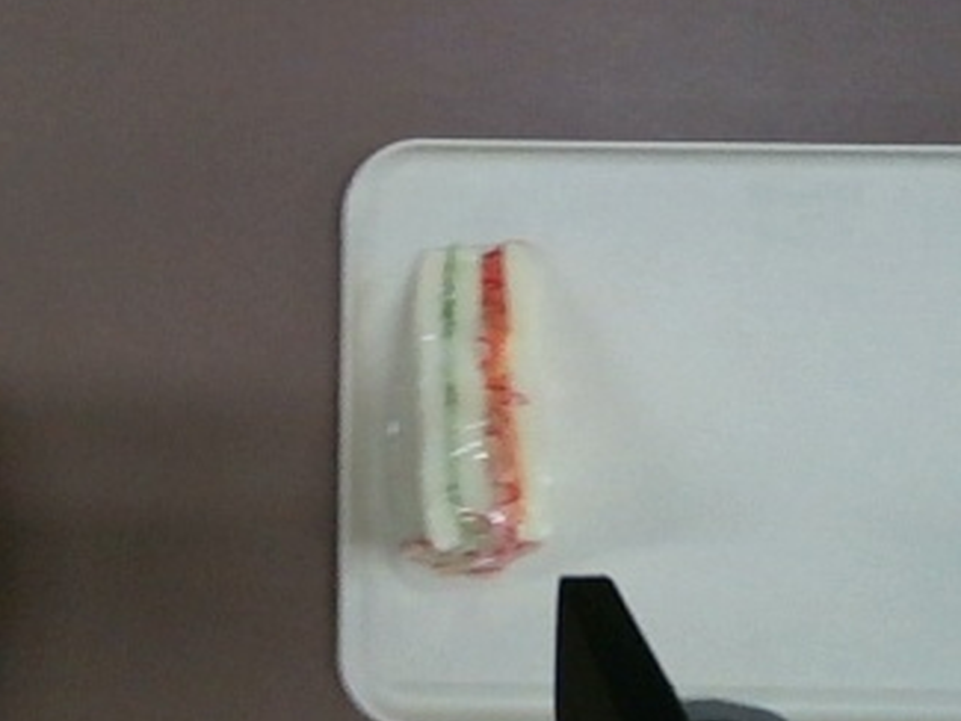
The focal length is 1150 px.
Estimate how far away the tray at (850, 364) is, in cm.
52.1
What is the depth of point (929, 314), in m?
0.515
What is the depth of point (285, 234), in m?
0.526
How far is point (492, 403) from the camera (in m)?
0.511
